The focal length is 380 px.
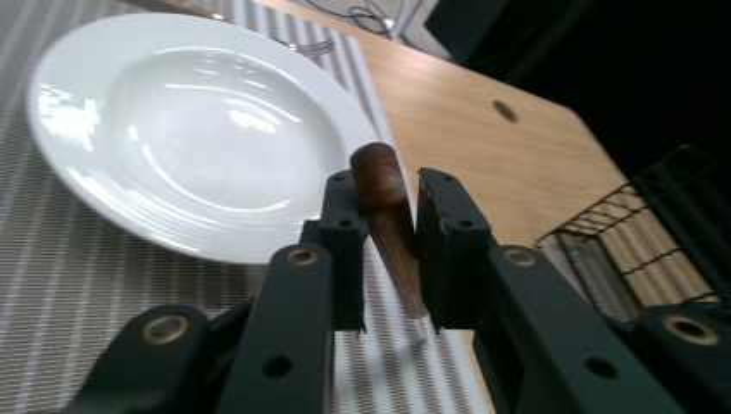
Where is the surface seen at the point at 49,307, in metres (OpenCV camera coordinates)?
(-0.142, 0.045, 0.166)

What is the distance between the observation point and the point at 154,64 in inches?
9.78

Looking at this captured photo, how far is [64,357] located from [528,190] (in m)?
0.444

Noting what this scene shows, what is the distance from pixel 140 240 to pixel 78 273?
0.103 ft

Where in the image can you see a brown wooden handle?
(380,173)

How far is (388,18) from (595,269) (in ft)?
7.327

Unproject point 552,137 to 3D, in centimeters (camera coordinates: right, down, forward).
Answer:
(29.9, -11.2, 59.6)

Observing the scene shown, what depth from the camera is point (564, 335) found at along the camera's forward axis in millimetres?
56

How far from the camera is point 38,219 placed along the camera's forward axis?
0.185 meters

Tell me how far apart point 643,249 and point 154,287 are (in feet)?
1.880

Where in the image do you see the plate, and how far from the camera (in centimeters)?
[199, 130], 25.6 centimeters

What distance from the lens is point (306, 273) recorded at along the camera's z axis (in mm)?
69

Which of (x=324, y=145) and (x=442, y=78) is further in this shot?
(x=442, y=78)

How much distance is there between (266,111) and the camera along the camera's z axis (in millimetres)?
296

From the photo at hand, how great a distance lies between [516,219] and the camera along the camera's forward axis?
0.399 meters

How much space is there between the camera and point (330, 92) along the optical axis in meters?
0.311

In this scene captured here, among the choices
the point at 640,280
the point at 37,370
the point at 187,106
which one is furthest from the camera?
the point at 640,280

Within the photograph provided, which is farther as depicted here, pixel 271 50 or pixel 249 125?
pixel 271 50

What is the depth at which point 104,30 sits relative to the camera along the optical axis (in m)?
0.228
